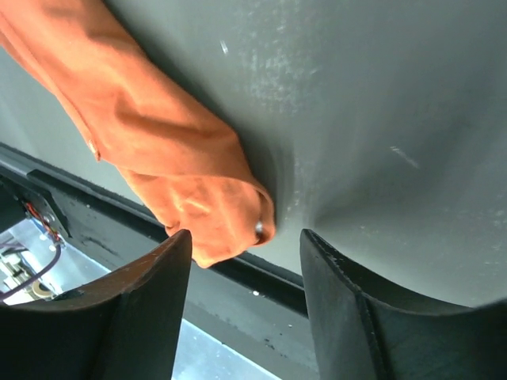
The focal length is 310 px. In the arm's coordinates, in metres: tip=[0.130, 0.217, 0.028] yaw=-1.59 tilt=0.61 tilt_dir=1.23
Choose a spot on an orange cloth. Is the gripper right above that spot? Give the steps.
Orange cloth: at (178, 156)
Spot straight below the gripper: (256, 223)
Gap right in the picture ≈ -0.035 m
Gap up in the picture ≈ 0.033 m
Picture right, in the arm's axes = (cos(yaw), sin(yaw)) = (cos(-1.59), sin(-1.59)) = (-0.019, -1.000)
Picture up, in the arm's axes = (-sin(yaw), cos(yaw)) = (1.000, -0.019)
Move = gap right * picture right + gap up * picture up = -0.035 * (-0.019, -1.000) + 0.033 * (1.000, -0.019) = (0.034, 0.034) m
New position = tip + move = (0.130, 0.217) + (0.034, 0.034) = (0.164, 0.251) m
Distance to move = sqrt(0.034^2 + 0.034^2) = 0.048 m
Lined up (within 0.02 m)? 0.048 >= 0.02, so no
